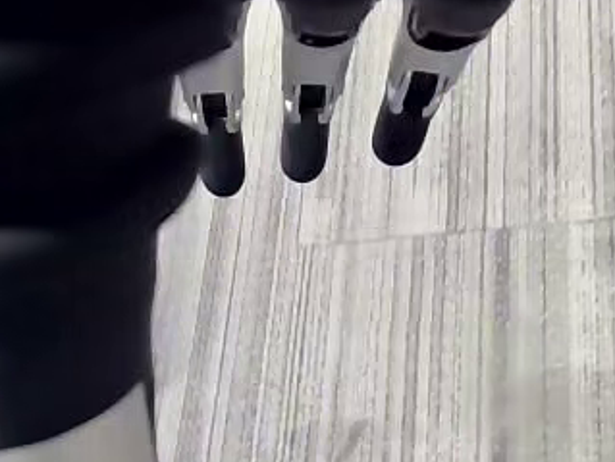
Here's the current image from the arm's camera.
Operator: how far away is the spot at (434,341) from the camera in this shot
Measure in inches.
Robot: The spot at (434,341) sits about 20.1 inches away.
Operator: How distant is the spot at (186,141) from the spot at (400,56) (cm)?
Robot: approx 8.7 centimetres
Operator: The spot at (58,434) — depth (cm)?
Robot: Looks like 6.2 centimetres.
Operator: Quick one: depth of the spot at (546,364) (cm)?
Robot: Estimated at 46.7 centimetres.
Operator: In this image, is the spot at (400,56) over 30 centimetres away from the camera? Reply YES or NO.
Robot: NO
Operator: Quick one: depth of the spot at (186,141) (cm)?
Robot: 6.3 centimetres from the camera.
